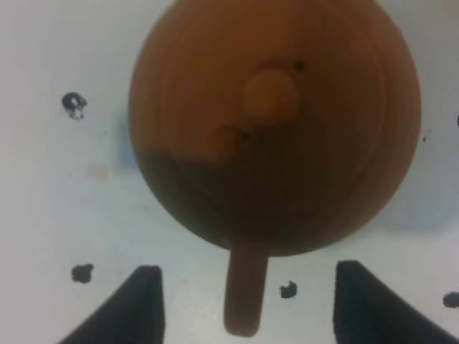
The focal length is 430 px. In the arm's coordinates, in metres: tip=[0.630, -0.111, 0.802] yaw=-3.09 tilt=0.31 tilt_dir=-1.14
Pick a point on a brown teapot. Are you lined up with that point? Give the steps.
Brown teapot: pixel (276, 122)
Going straight down, the gripper lands at: (245, 281)
Gap right in the image ≈ 0.008 m
Gap up in the image ≈ 0.045 m
Image right, in the arm's axes = (cos(yaw), sin(yaw)) = (cos(-3.09), sin(-3.09)) = (-0.999, -0.052)
Image up, in the arm's axes = (-sin(yaw), cos(yaw)) = (0.052, -0.999)
Move = gap right × image right + gap up × image up = 0.008 × (-0.999, -0.052) + 0.045 × (0.052, -0.999) = (-0.006, -0.045) m
Target = tip + move = (0.630, -0.111) + (-0.006, -0.045) = (0.624, -0.156) m
Length of the move = √((-0.006)² + (-0.045)²) = 0.045 m
Lined up (within 0.02 m)? 0.045 ≥ 0.02, so no
